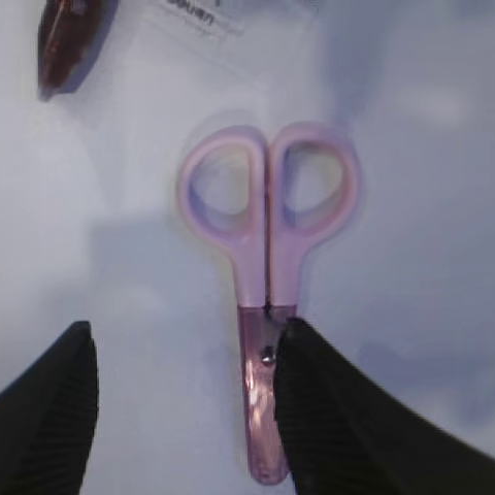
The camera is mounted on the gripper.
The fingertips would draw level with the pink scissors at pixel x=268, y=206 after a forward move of 0.042 m.
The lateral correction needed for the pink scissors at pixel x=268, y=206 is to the right.
